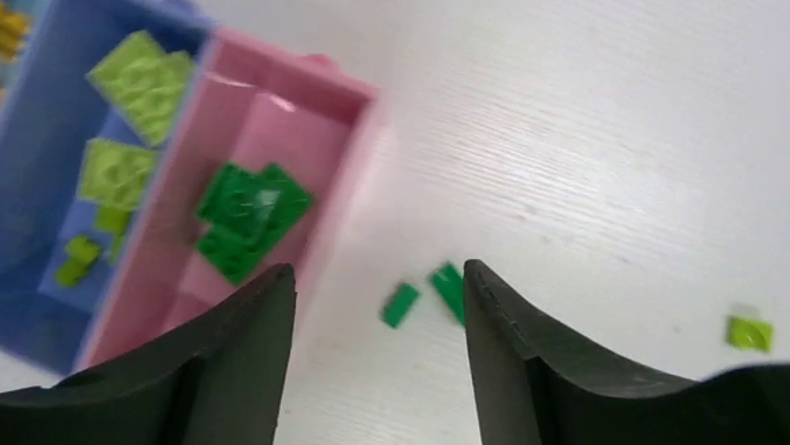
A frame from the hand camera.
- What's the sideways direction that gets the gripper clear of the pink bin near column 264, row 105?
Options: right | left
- right
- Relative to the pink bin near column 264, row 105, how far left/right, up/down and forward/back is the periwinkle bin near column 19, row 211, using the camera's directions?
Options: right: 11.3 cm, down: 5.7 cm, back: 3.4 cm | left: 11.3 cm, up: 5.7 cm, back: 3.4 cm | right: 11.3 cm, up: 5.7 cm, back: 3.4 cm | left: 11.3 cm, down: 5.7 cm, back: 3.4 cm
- left: 11.3 cm, down: 5.7 cm, back: 3.4 cm
